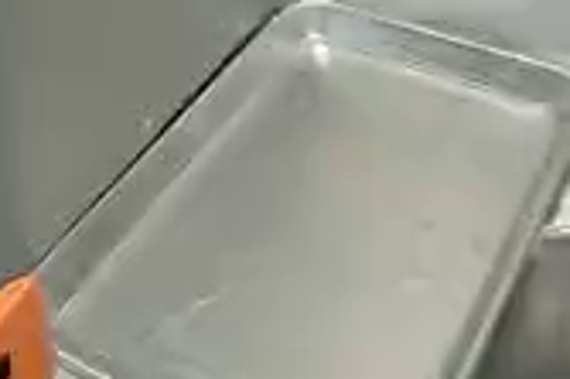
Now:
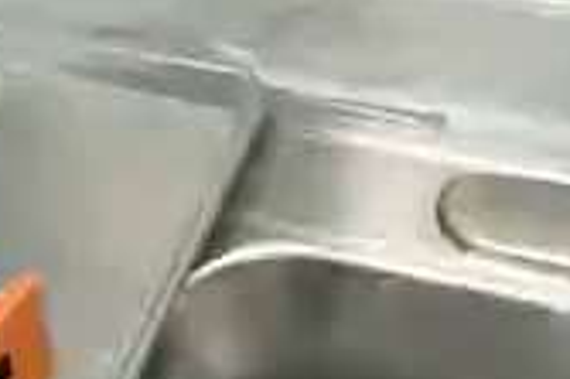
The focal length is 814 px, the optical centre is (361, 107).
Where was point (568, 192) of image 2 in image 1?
out of view
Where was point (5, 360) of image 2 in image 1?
on the gripper
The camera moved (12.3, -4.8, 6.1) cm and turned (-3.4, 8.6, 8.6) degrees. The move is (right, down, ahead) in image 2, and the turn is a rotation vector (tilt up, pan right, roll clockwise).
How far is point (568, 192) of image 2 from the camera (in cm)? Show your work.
In image 1: out of view, so can't triangulate
Estimated depth ≈ 45.8 cm
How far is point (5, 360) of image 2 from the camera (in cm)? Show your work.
In image 1: it moves with the camera, so can't triangulate
Estimated depth ≈ 16.1 cm
